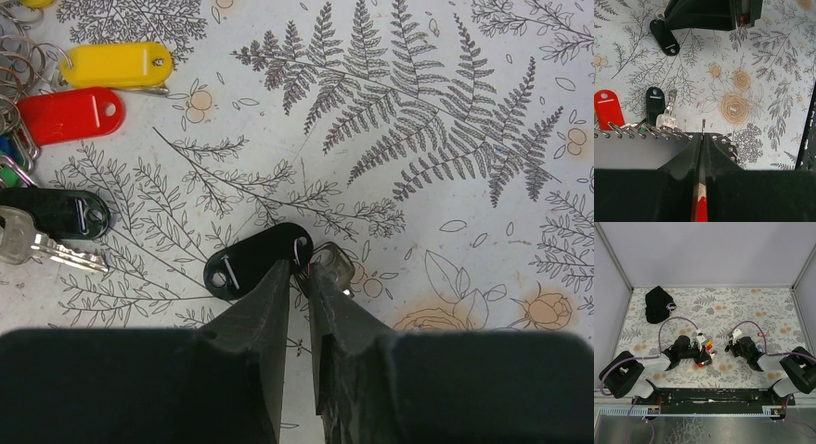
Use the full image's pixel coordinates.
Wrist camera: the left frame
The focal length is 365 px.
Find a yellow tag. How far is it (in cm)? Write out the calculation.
Pixel: (116, 65)
Endpoints: (60, 65), (173, 65)
Apparent size = 173 − 60 = 113 px
Physical size ≈ 5.0 cm
Distance = focal length × physical size ÷ apparent size = 365 × 5.0 ÷ 113 = 16.2 cm
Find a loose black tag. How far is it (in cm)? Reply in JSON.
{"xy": [255, 262], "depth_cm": 15.1}
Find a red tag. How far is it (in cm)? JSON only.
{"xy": [69, 115], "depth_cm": 15.9}
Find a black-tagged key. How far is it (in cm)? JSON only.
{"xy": [51, 213], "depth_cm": 15.0}
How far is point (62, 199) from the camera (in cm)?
14.9
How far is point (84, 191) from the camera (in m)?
0.149
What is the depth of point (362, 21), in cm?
17.4
